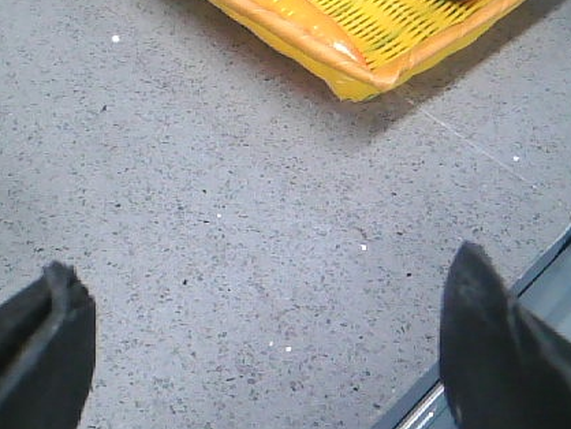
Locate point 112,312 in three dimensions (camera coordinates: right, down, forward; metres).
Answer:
(-0.084, 0.047, 0.329)

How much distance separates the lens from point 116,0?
48.0cm

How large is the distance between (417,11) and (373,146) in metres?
0.137

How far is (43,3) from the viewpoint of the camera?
0.474m

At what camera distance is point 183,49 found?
45.0cm

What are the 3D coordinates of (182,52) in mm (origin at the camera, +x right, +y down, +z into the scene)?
(-70, -110, 449)

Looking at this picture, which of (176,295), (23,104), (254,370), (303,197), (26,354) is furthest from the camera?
(23,104)

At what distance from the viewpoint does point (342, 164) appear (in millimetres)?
394

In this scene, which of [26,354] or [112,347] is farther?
[112,347]

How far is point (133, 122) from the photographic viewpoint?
407mm

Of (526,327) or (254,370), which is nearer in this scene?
(526,327)

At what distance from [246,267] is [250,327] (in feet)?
0.112

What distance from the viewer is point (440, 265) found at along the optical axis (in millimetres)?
355

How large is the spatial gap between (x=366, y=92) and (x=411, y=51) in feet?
0.121

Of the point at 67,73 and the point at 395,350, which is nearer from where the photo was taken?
the point at 395,350

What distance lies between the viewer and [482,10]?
38.4 centimetres

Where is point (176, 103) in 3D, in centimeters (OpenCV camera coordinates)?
(-6.9, -7.0, 41.9)

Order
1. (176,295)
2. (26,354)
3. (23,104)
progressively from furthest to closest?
(23,104) > (176,295) > (26,354)

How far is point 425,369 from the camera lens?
32.0 centimetres

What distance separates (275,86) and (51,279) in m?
0.346

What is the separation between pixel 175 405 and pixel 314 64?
0.668 ft

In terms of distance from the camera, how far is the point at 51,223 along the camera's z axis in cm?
35.9

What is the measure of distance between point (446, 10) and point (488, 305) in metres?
0.427
